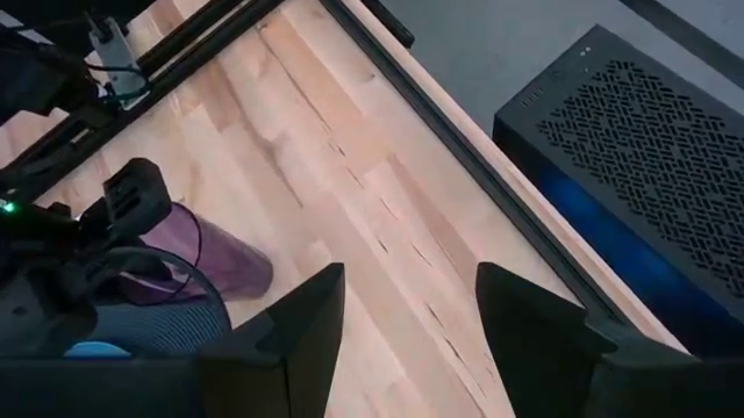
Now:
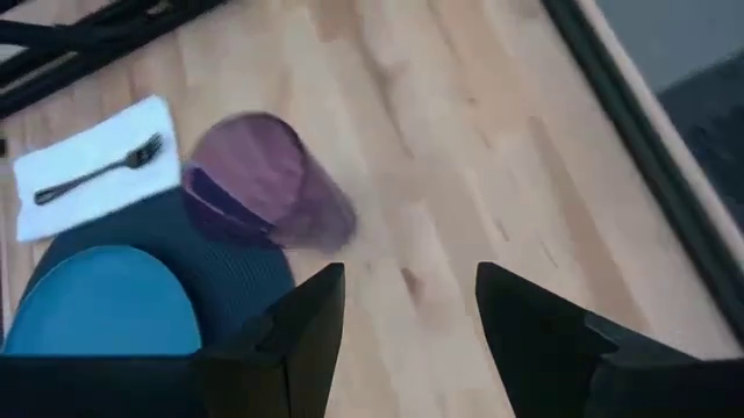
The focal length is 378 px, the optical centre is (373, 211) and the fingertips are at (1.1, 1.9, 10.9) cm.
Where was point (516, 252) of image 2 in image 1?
[397, 259]
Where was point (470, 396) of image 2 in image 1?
[391, 394]
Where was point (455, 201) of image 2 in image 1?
[343, 232]
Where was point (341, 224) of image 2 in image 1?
[255, 276]
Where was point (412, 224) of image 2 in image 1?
[315, 260]
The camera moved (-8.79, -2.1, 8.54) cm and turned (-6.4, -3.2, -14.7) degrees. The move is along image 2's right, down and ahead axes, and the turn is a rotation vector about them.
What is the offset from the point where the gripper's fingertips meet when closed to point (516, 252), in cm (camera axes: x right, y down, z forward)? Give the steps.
Match in image 1: (397, 259)
Lens distortion: small
Without the rotation = (397, 259) rotated by (6.4, 3.2, 14.7) degrees = (410, 224)
Disparity in x = 410 - 516 = -106 px
Pixels from centre = 410 - 373 = 37 px
Depth = (focal length * move right - pixels from centre * move ahead) / disparity = (378 * (-8.79) - 37 * 8.54) / (-106) = (-3322.62 - 315.98) / (-106) = -3638.6 / (-106) = 34.3 cm
Right of the camera = (x - centre x) * depth / focal length = (516 - 373) * 34.3 / 378 = 13.0 cm
Down from the camera = (y - centre y) * depth / focal length = (252 - 211) * 34.3 / 378 = 3.7 cm
From the fingertips = (right, down, depth) - fingertips = (13.0, 3.7, 34.3) - (1.1, 1.9, 10.9) = (11.9, 1.8, 23.4) cm
Between the fingers? no
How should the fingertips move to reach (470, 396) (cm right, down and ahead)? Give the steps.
Match in image 1: (391, 394)
Lens distortion: small
Without the rotation = (391, 394) rotated by (6.4, 3.2, 14.7) degrees = (371, 346)
Disparity in x = 371 - 470 = -99 px
Pixels from centre = 371 - 373 = -2 px
Depth = (focal length * move right - pixels from centre * move ahead) / disparity = (378 * (-8.79) - (-2) * 8.54) / (-99) = (-3322.62 - (-17.08)) / (-99) = -3305.54 / (-99) = 33.4 cm
Right of the camera ≈ 8.6 cm
Down from the camera ≈ 16.5 cm
From the fingertips = (right, down, depth) - fingertips = (8.6, 16.5, 33.4) - (1.1, 1.9, 10.9) = (7.5, 14.6, 22.5) cm
Between the fingers? no
